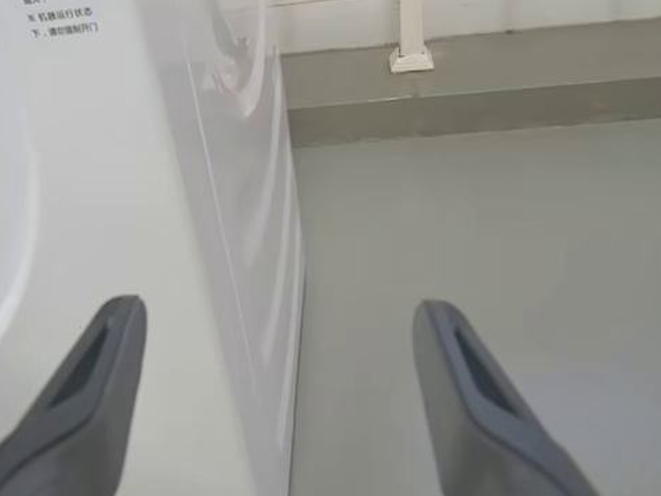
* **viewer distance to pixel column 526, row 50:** 1120 millimeters.
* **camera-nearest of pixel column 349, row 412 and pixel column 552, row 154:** Pixel column 349, row 412.
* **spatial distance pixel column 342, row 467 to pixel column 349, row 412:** 61 millimeters.
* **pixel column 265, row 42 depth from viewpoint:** 562 millimeters.
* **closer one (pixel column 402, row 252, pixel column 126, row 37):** Pixel column 126, row 37.
